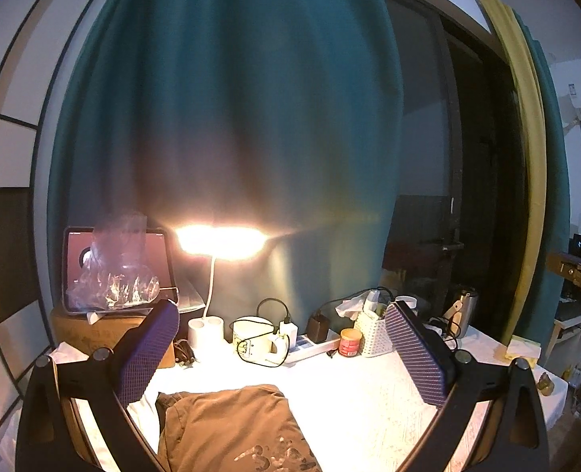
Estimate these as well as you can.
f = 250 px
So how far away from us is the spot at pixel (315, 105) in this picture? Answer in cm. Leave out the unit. 44.8
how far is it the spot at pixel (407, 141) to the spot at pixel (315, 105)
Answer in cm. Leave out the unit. 42.1
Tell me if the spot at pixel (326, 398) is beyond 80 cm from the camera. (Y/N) N
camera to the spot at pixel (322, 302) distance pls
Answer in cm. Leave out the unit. 61.4
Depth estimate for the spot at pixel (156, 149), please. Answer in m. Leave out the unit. 0.450
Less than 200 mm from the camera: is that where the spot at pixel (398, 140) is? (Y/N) N
